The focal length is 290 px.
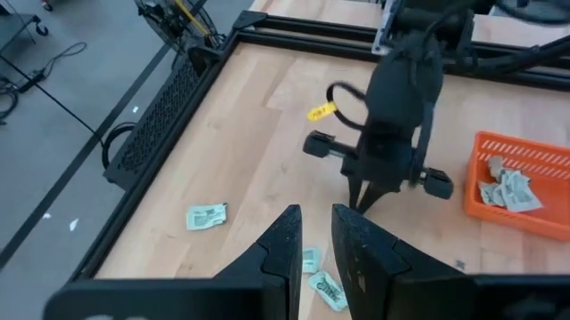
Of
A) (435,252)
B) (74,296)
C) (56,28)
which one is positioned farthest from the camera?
(56,28)

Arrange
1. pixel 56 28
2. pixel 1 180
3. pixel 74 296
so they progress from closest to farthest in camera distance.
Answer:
pixel 74 296
pixel 1 180
pixel 56 28

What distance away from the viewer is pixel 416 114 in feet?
0.829

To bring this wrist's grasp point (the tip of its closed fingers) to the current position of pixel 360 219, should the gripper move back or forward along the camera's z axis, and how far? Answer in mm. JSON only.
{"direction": "back", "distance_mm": 19}

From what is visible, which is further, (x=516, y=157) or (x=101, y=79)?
(x=101, y=79)

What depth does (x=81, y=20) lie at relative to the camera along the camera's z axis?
229.0cm

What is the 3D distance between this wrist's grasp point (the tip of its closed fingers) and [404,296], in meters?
0.058

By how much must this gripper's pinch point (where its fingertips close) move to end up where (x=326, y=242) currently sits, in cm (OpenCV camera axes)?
(4.3, 9.0, 28.6)

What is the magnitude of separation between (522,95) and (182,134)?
58.4 cm

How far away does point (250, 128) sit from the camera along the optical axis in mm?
504

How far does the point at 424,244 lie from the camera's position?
379mm

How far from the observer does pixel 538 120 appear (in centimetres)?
44.9

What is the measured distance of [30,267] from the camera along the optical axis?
1325mm

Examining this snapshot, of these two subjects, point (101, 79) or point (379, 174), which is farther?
point (101, 79)

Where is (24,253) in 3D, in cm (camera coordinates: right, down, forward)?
(-125.3, 43.4, 136.2)

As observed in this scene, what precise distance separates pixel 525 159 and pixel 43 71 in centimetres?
268.0

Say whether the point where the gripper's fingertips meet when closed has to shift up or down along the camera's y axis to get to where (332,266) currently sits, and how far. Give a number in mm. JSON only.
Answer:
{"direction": "down", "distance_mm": 117}

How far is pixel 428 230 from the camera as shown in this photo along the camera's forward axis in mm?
387

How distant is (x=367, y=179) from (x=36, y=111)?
230.5cm

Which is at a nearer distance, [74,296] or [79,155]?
[74,296]

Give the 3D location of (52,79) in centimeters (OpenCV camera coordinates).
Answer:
(-162.3, -57.7, 196.8)

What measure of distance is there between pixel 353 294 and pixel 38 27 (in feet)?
10.075

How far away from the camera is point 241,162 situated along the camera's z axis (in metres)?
0.472

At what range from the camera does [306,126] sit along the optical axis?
0.493 m

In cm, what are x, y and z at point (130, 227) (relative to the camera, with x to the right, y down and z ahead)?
(-24.0, 9.8, 43.9)

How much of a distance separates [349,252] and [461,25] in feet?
0.957

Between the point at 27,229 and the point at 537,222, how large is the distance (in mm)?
1945
